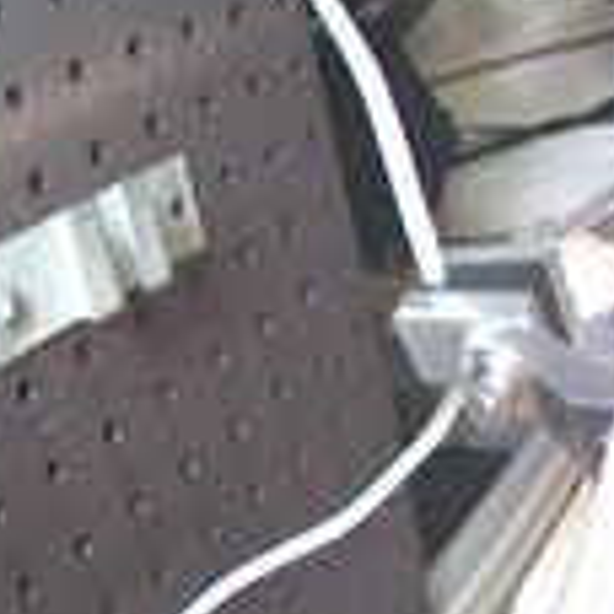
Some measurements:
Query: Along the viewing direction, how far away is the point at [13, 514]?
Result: About 179 millimetres.
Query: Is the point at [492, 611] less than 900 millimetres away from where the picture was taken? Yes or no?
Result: Yes.
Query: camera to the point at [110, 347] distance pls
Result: About 201 millimetres.
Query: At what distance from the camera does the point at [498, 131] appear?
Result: About 957 millimetres.
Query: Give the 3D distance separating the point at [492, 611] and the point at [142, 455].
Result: About 282 millimetres.
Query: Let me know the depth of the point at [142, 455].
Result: About 209 millimetres.
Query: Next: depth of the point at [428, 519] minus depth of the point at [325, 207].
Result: About 422 millimetres.
